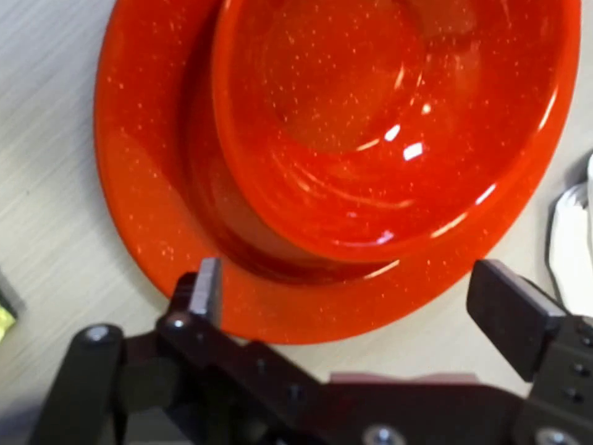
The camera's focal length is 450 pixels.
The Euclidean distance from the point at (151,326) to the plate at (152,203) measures 86 mm.
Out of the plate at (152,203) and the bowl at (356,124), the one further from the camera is the bowl.
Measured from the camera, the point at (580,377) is 95 mm away.
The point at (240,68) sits 201 mm from the camera.
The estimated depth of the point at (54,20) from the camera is 178 mm.
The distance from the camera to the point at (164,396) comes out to 111 mm.
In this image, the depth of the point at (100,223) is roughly 221 mm.
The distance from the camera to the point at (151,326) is 256 mm.
